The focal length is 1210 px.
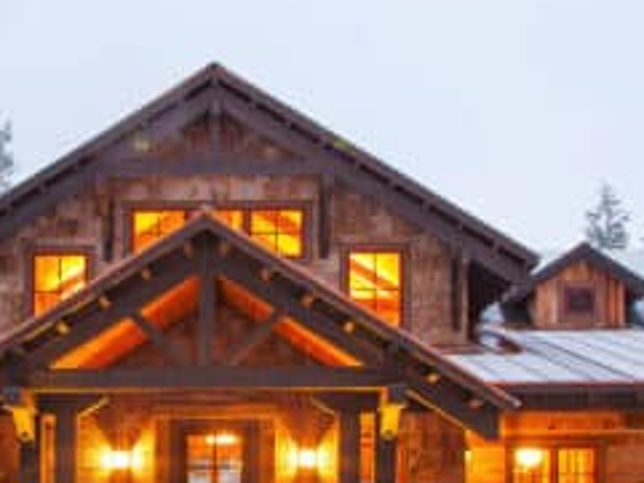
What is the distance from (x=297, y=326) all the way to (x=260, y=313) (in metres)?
1.34

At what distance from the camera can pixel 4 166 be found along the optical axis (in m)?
41.1

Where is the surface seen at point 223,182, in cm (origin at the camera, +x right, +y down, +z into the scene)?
(-151, -90, 1849)

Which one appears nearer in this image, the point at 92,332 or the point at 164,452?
the point at 92,332

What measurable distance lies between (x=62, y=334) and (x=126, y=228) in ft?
13.9

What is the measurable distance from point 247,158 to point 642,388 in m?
6.71

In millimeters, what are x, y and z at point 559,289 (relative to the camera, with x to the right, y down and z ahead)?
(3888, 799, 20386)

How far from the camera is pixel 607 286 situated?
67.3 feet

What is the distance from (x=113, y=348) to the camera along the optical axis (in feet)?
52.2

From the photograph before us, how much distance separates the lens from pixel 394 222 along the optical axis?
18731mm

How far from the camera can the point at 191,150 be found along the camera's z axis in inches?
730

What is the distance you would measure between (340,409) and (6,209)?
21.2 ft

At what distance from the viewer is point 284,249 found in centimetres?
1842

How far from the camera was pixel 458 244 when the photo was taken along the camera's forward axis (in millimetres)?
18489

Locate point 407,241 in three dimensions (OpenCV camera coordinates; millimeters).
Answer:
(1288, 4, 18708)

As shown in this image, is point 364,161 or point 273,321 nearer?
point 273,321

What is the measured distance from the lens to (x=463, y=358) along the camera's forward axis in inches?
691

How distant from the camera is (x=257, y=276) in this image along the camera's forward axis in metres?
14.2

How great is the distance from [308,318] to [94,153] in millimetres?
5520

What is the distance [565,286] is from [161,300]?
843 centimetres
